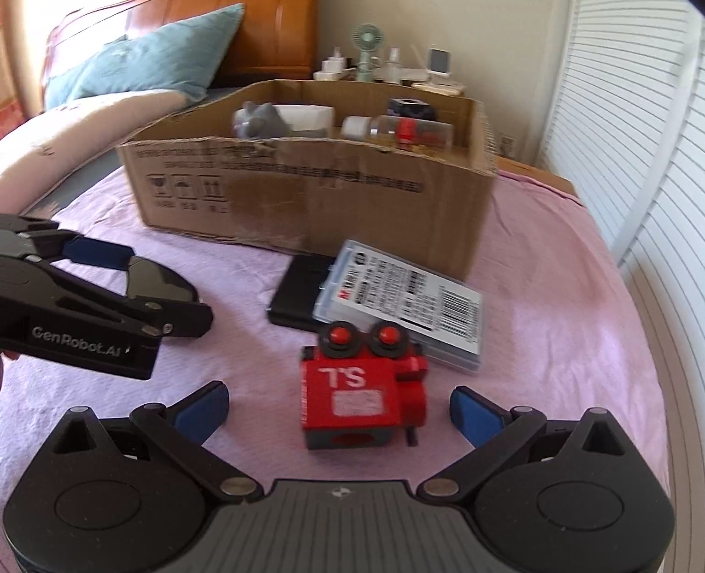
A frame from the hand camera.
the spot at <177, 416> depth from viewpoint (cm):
8
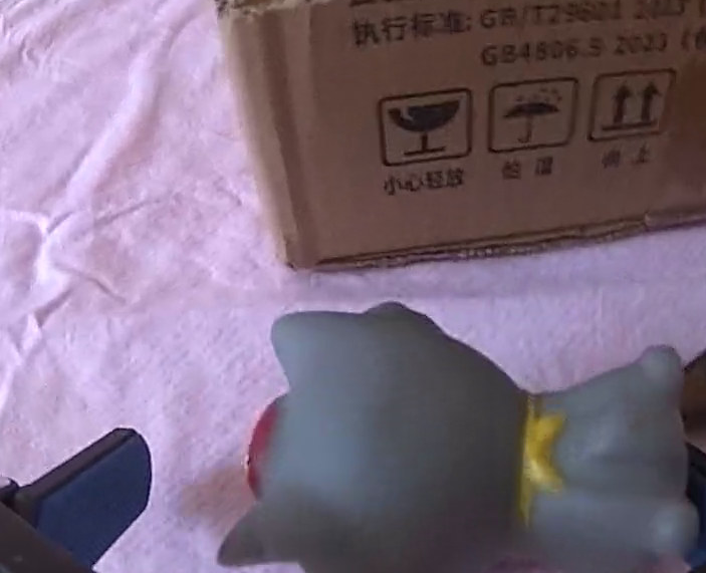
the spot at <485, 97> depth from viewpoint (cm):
15
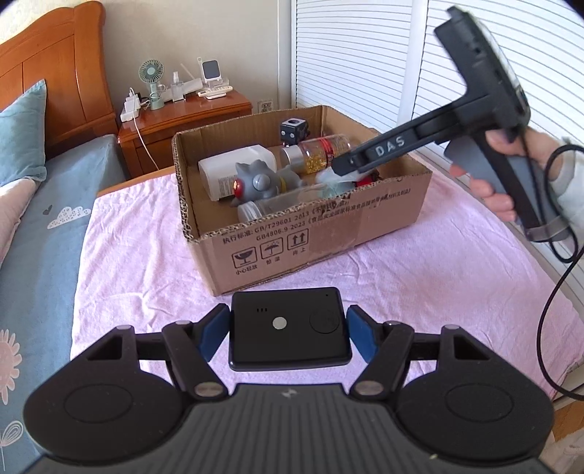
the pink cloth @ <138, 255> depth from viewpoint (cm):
28
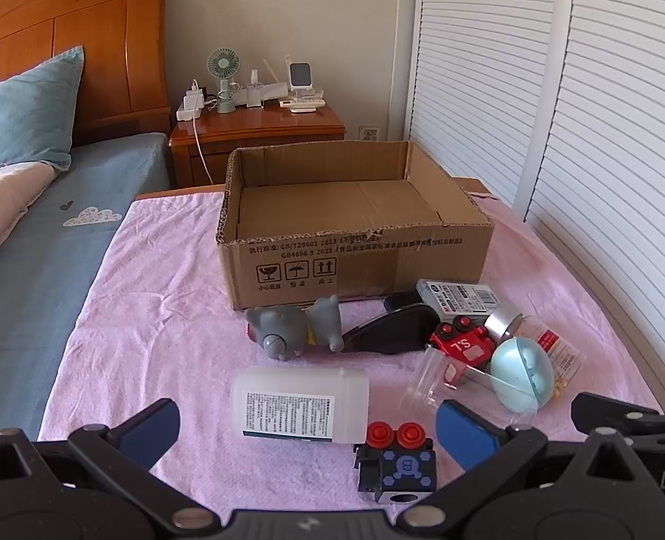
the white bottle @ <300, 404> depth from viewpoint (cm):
22
